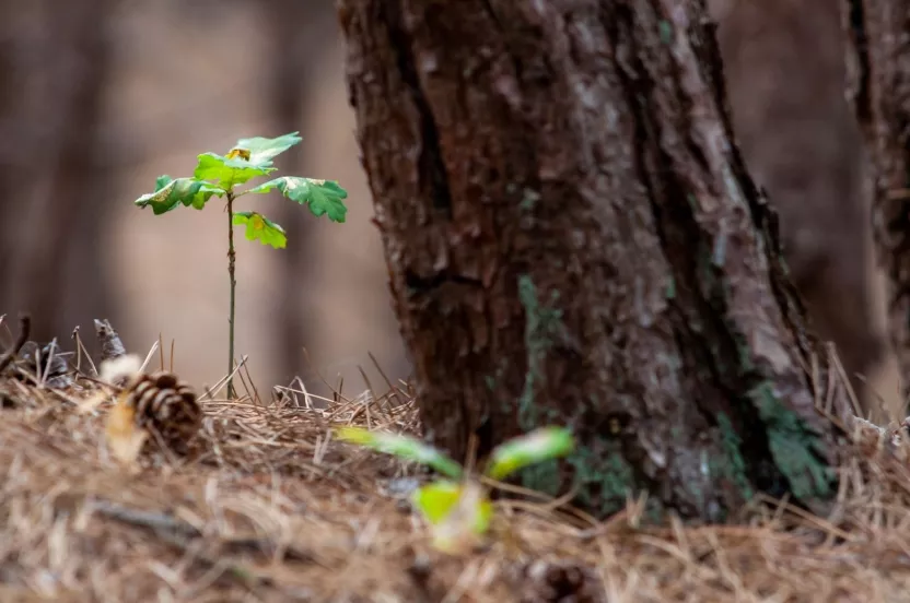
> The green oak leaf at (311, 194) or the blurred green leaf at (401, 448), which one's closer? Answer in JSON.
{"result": "blurred green leaf"}
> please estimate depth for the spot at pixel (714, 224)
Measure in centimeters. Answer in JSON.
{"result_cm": 78.9}
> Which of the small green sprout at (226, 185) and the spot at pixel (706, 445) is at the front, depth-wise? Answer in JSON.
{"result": "spot at pixel (706, 445)"}
